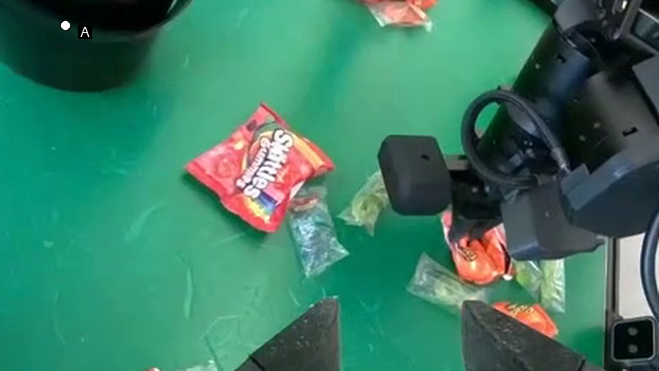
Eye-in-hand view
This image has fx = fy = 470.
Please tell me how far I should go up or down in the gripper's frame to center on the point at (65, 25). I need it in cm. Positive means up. +7.7
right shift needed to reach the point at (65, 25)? no
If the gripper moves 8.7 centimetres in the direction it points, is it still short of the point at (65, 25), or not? yes
